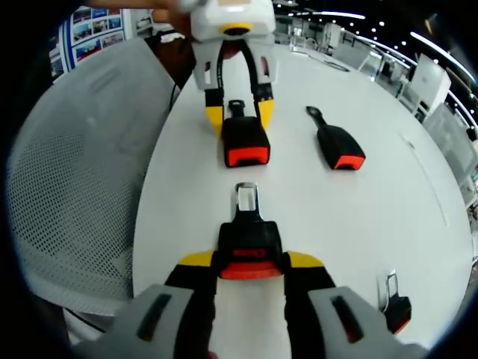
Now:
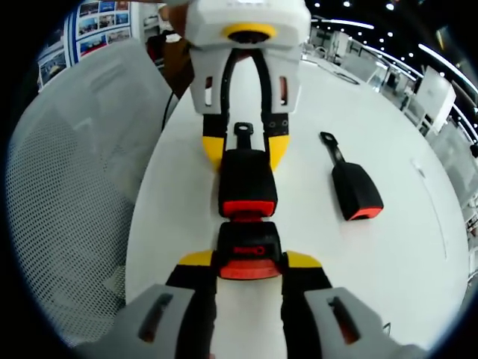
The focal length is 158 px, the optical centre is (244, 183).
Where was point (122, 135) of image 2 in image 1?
[135, 117]
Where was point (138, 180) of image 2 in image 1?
[149, 154]
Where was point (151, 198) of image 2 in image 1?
[162, 162]
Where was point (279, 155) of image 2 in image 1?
[268, 116]
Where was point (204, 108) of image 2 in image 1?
[205, 86]
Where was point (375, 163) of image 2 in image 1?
[360, 131]
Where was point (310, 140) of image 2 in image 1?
[297, 114]
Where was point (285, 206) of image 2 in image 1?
[277, 162]
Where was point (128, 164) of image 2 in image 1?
[141, 140]
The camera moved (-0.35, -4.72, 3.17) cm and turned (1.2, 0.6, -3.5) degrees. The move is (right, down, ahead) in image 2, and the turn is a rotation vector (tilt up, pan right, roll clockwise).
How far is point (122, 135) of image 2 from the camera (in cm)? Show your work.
Same point in image 1: (135, 117)
Lens distortion: too large to triangulate
Estimated depth ≈ 16.1 cm
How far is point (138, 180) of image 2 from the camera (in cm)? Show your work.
Same point in image 1: (149, 154)
Lens distortion: too large to triangulate
Estimated depth ≈ 18.6 cm
